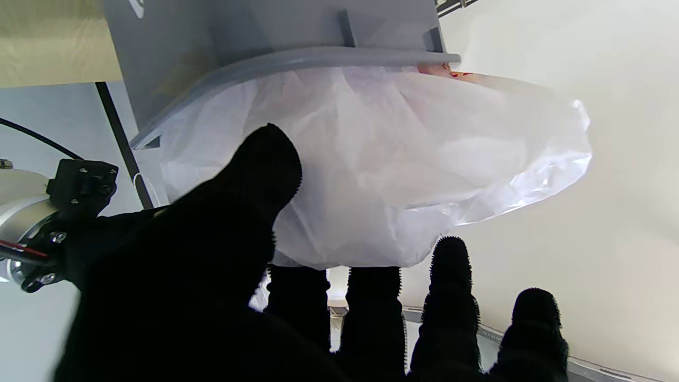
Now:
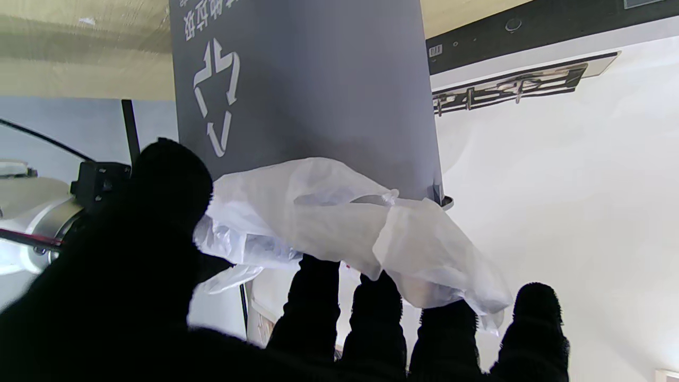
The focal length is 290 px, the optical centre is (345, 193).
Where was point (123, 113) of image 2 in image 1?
[101, 99]
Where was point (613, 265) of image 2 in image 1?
[660, 137]
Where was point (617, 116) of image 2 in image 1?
out of view
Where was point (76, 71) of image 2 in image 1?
[28, 42]
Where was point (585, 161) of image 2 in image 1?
[611, 26]
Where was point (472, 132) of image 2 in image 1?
[473, 31]
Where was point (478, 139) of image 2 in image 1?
[481, 37]
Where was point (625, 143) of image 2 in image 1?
out of view
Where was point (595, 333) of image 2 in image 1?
[648, 220]
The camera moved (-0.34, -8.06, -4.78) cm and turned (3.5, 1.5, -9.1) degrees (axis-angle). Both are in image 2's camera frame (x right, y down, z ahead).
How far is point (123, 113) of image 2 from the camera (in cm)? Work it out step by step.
In image 1: (101, 99)
Lens distortion: small
With the camera's turn undone = (101, 99) rotated by (-3.5, -1.5, 9.1) degrees = (110, 79)
Parallax in y = 79 − 113 = -34 px
Pixels from centre = 79 − 193 = -114 px
Depth = (focal length × move down − pixels from centre × move ahead) / parallax = (290 × (-8.06) − (-114) × (-4.78)) / (-34) = (-2337.4 − 544.92) / (-34) = -2882.32 / (-34) = 84.8 cm
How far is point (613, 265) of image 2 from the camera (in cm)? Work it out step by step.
In image 1: (660, 137)
Lens distortion: too large to triangulate
Depth ≈ 37.1 cm
